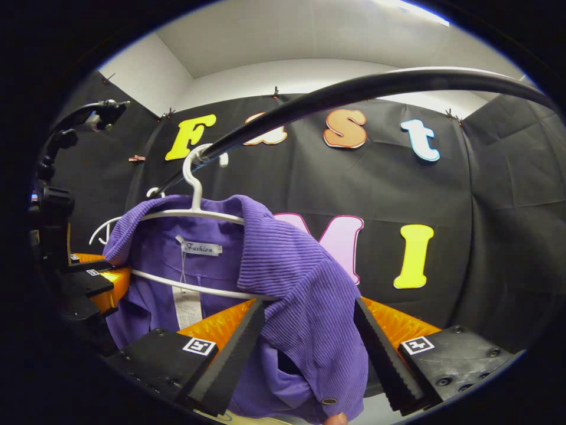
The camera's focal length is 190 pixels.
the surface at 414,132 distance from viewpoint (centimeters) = 67.4
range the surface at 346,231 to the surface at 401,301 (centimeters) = 41.3
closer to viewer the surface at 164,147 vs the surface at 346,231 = surface at 346,231
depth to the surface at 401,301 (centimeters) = 57.0
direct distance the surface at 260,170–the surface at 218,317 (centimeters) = 71.4
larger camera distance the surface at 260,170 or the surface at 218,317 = surface at 260,170
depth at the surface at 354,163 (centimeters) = 70.7
